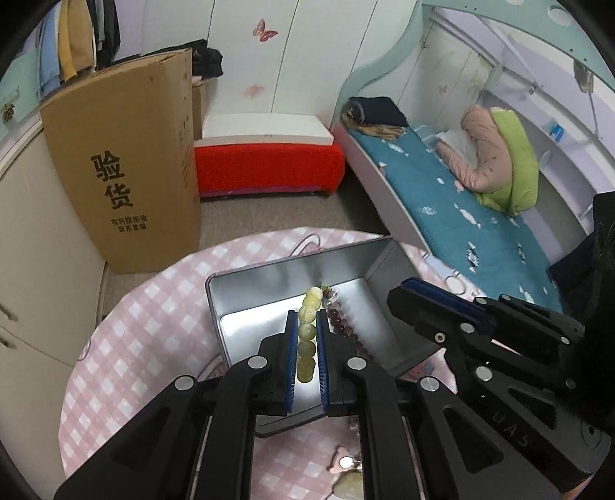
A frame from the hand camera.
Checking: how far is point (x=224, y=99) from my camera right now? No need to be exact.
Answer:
1.04 m
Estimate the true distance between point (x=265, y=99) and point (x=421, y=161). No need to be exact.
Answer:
0.94 m
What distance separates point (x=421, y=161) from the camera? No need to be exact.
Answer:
1.12 m
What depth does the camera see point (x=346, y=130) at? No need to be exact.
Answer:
1.19 m
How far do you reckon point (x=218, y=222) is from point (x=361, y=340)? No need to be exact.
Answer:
1.10 m
